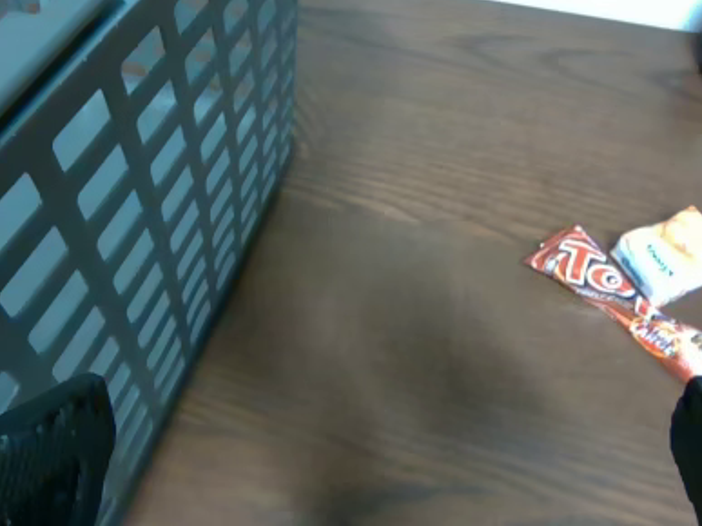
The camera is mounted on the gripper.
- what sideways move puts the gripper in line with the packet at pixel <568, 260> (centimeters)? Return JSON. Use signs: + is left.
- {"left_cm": -12.6}
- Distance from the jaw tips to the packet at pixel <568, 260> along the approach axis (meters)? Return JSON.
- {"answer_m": 0.281}
